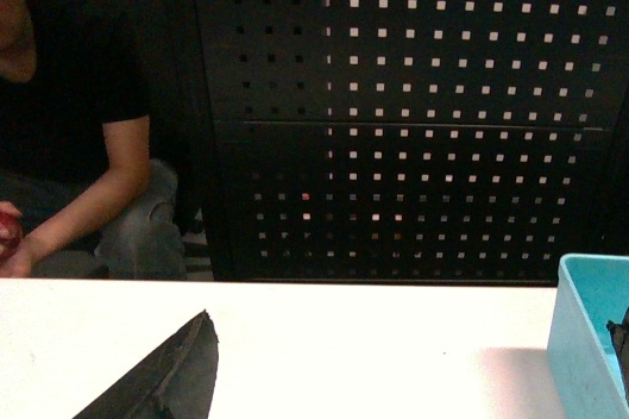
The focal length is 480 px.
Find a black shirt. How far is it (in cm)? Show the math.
Position in the image: (44, 133)
Edge pixels: (31, 176), (101, 3)
Size in the image = sqrt((101 - 31)^2 + (176 - 3)^2) = 187 px
Actual size: about 36.6 cm
Distance = focal length * actual size / size in the image = 480 * 36.6 / 187 = 93.9 cm
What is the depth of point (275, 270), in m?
0.826
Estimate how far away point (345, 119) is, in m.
0.694
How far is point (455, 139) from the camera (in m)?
0.718
